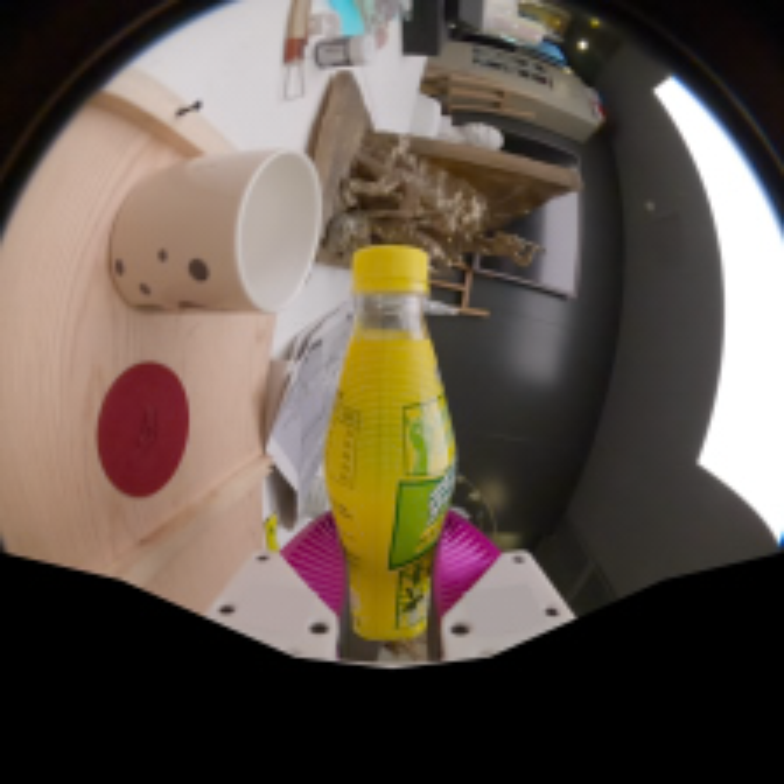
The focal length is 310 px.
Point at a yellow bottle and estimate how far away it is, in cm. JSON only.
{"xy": [390, 460], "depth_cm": 9.9}
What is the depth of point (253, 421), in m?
0.313
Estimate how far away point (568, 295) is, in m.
2.125
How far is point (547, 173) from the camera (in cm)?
34.7
